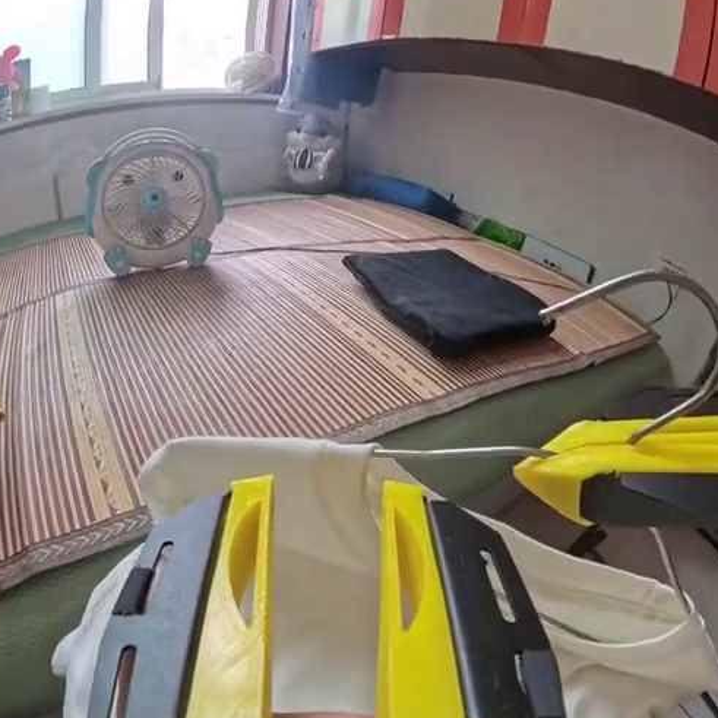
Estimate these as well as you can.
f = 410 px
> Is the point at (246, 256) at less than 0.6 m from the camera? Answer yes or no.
no
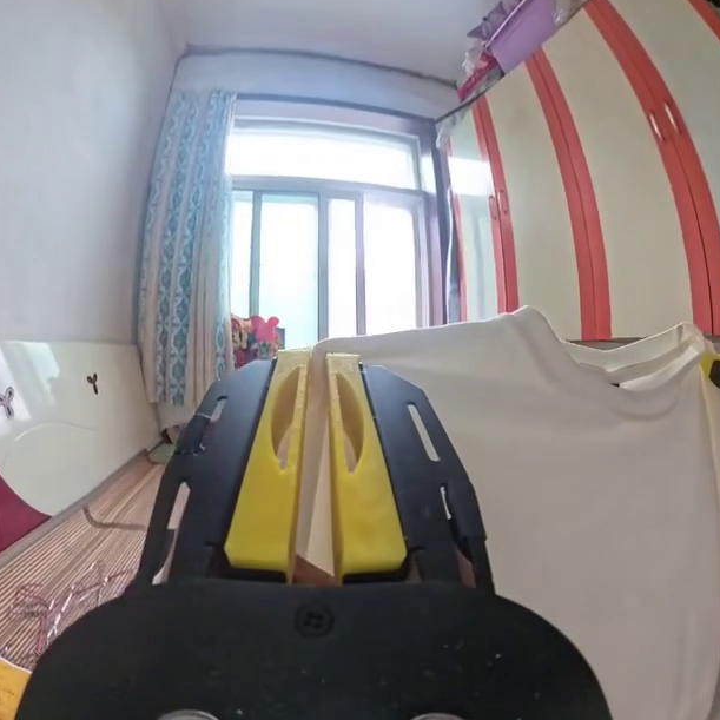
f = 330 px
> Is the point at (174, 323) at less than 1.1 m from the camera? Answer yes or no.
no
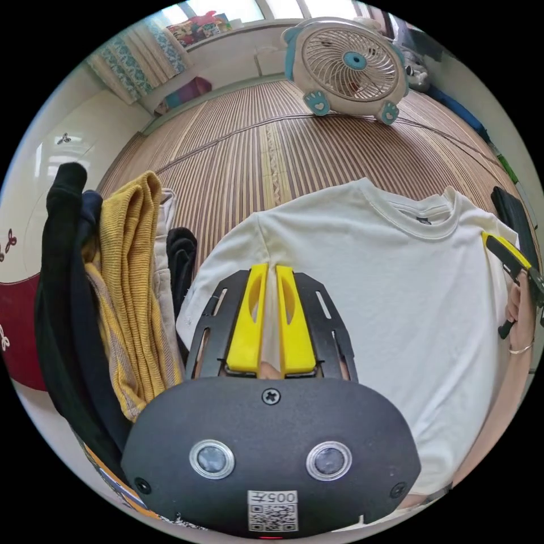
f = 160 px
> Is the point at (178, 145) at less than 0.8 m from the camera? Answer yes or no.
yes
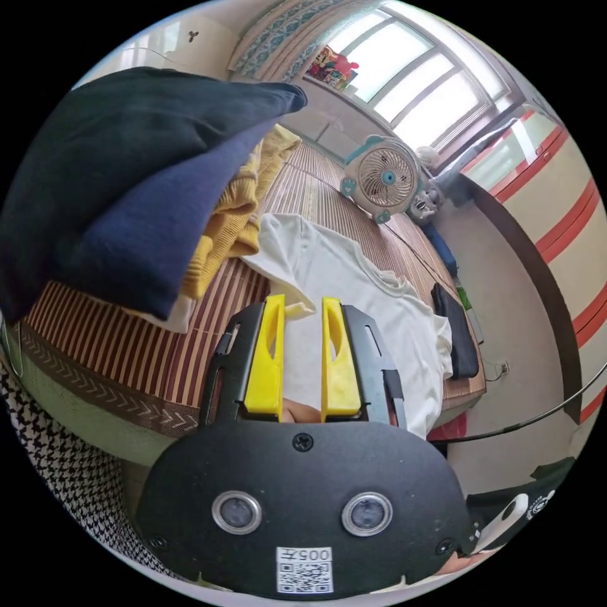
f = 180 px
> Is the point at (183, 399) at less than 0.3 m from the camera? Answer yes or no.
yes
